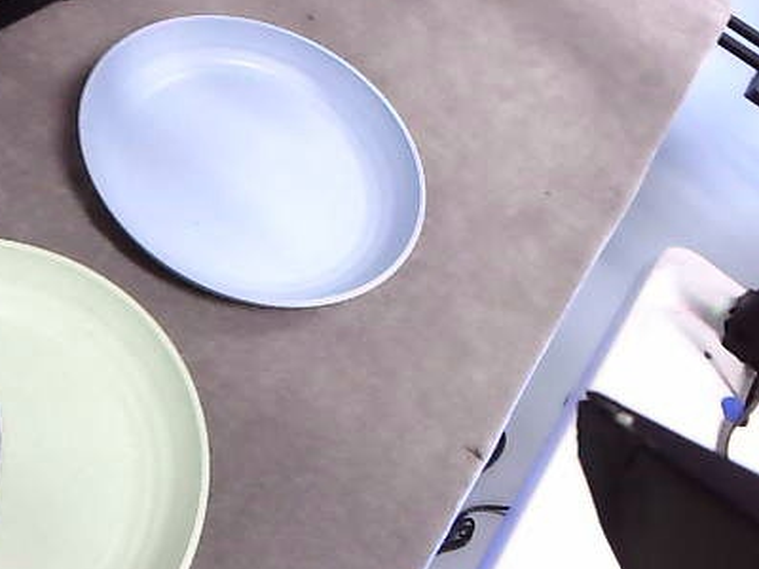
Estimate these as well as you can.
gripper tip distance to the green plate near (x=76, y=440): 26.3 cm.
